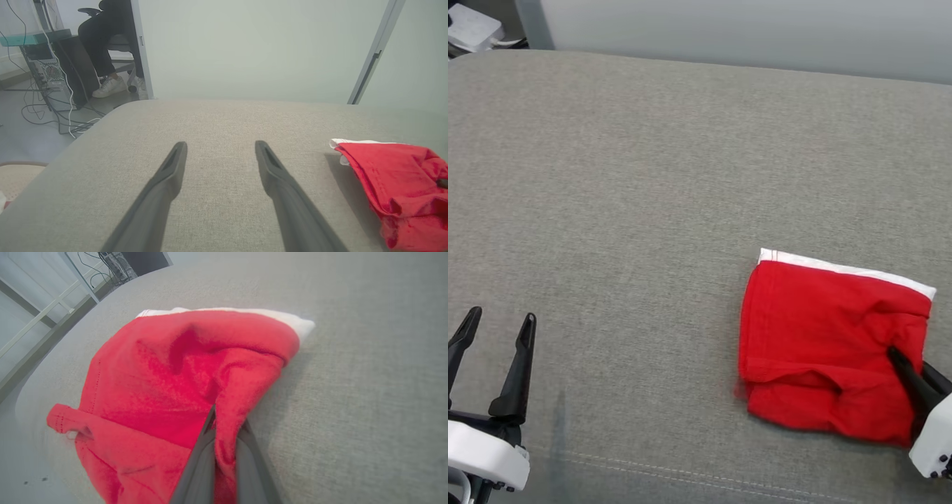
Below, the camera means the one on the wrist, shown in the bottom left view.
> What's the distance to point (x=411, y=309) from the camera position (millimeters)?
Maybe 119 millimeters.
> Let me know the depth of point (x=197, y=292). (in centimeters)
Around 27.6 centimeters.
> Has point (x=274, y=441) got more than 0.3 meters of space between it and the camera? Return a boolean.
false
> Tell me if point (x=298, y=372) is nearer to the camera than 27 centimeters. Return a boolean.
true
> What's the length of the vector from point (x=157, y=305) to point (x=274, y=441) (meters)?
Roughly 0.314 meters in a straight line.
